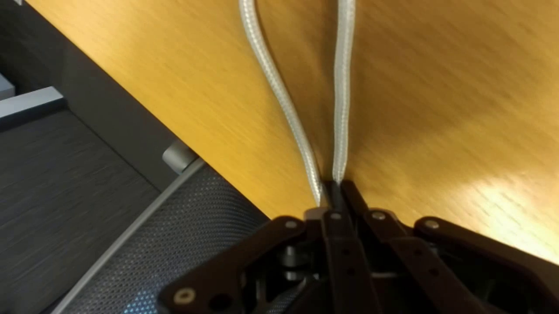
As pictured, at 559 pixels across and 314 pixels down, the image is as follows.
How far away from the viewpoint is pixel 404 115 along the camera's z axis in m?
0.14

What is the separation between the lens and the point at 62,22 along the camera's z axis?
213mm

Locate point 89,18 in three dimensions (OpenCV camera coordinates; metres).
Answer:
(-0.120, -0.088, 0.201)

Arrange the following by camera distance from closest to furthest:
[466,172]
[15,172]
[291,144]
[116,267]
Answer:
[466,172], [291,144], [116,267], [15,172]

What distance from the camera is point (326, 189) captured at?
155 mm

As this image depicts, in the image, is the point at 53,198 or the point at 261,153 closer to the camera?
the point at 261,153

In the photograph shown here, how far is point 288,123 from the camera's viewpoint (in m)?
0.17

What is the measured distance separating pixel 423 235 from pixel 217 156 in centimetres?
13.5

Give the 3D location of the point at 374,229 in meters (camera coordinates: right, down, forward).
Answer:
(0.035, 0.027, 0.121)

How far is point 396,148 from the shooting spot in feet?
0.50

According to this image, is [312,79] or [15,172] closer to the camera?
[312,79]

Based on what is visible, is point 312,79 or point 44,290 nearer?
point 312,79

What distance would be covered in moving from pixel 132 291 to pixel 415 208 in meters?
0.18

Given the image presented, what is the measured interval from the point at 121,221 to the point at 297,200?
195.0 centimetres

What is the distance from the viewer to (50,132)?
6.569 ft

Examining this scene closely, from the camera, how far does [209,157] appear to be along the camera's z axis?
0.21 meters

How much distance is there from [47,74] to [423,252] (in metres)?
2.58

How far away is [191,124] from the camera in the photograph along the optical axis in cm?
20.7

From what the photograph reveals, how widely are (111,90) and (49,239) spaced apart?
2.823 ft

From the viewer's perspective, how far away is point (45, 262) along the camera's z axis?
1576mm

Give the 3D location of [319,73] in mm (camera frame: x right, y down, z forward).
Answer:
(18, -40, 152)

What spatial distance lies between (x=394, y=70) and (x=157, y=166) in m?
2.05

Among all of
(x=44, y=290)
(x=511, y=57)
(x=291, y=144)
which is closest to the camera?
(x=511, y=57)
